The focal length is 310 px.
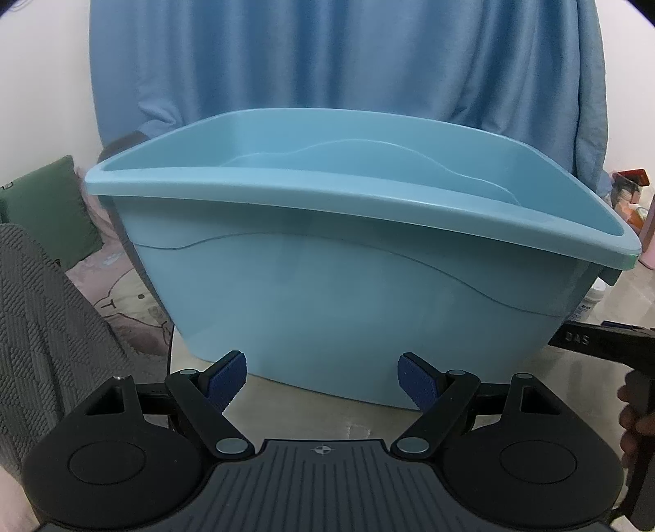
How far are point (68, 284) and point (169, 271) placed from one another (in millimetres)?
524

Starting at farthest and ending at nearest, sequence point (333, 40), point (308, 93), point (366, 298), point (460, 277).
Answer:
point (308, 93), point (333, 40), point (366, 298), point (460, 277)

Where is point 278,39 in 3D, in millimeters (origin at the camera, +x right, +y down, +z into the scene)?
(-97, -589, 561)

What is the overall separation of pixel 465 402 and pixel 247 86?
84.8cm

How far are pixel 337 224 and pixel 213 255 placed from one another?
6.9cm

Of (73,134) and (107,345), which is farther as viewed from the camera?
(73,134)

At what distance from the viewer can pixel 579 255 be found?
85 mm

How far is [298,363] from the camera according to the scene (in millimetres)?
201

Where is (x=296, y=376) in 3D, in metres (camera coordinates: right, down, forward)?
(-0.016, 0.063, 0.214)

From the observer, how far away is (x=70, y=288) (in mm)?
486

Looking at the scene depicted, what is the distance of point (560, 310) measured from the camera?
0.116m

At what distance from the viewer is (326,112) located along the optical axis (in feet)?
0.899

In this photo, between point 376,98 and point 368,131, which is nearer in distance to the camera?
point 368,131

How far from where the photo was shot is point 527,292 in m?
0.114

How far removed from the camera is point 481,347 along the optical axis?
0.146m

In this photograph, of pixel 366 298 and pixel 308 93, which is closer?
pixel 366 298

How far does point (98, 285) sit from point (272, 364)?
0.932m

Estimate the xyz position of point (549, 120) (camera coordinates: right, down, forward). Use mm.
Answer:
(554, -400, 511)

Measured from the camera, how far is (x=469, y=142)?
250mm

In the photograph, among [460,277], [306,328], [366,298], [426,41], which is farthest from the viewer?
[426,41]

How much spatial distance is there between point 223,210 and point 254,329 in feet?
0.274

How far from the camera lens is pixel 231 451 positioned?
5.9cm

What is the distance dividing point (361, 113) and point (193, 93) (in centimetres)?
62.4
